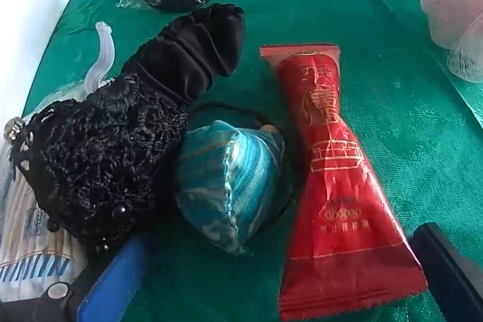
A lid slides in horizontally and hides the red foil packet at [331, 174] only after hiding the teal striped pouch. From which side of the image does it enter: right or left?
left
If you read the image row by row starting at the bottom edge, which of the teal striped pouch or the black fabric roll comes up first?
the teal striped pouch
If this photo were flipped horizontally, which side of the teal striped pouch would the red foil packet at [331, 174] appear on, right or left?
left
